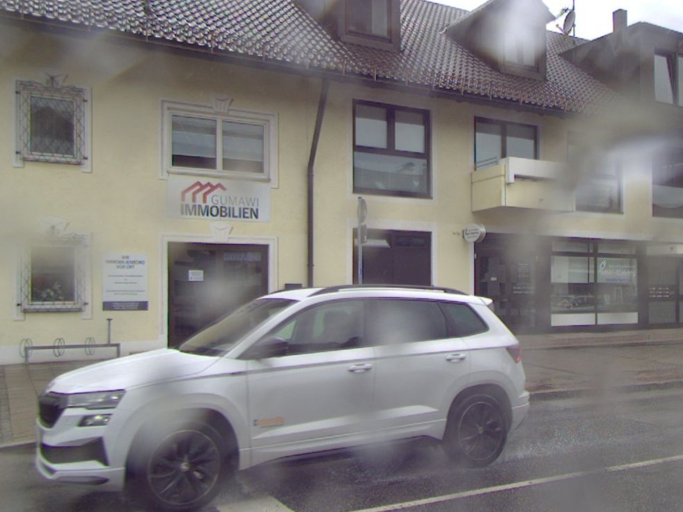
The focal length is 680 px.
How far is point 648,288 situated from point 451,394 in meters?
16.7

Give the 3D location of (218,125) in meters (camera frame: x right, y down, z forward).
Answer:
(-2.67, -2.78, 15.41)

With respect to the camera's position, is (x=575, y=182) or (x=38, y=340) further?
(x=575, y=182)

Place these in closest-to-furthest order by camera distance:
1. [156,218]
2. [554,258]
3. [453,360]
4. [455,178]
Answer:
[453,360]
[156,218]
[455,178]
[554,258]

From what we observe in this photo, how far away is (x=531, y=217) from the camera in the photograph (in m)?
18.3

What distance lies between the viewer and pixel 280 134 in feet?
50.4

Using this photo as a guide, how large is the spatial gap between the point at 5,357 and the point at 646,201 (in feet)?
57.6

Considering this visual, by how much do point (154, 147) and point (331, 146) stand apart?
3.94m

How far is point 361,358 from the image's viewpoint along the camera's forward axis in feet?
18.0

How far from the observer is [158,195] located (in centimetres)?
1417

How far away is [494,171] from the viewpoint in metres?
16.5

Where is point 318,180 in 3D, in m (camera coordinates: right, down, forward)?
(-0.50, -1.66, 15.72)

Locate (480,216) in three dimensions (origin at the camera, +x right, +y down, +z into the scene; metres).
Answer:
(3.66, -1.01, 17.61)

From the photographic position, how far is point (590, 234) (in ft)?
63.3

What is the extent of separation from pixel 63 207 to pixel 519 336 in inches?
396

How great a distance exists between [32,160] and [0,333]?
10.3 feet

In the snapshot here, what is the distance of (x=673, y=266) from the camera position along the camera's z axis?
2069 cm

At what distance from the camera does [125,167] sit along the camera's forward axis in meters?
14.0

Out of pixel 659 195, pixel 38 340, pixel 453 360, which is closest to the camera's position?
pixel 453 360

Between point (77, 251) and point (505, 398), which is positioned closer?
point (505, 398)

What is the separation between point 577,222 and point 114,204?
12423 millimetres

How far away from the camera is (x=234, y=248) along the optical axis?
49.0 feet

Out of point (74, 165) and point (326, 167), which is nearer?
point (74, 165)
